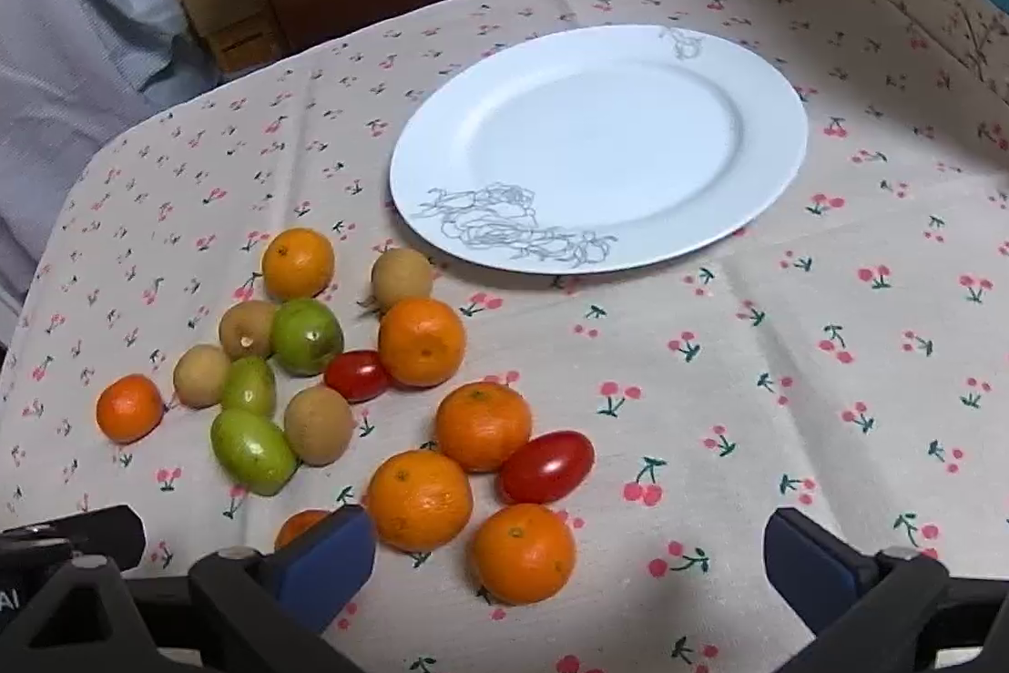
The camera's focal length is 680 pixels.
How long is the red cherry tomato at (545, 468) at its longest point (m)? Just the number.
0.032

Does a 0.05 meters opening suffice to grasp the large orange at (521, 546) across its width?
yes

Can I get the width of the red cherry tomato at (545, 468) (m)? Just the number.
0.021

How far is it from the white plate at (596, 147) over to the cherry-print cloth at (981, 357) (m)? Just the number.
0.202

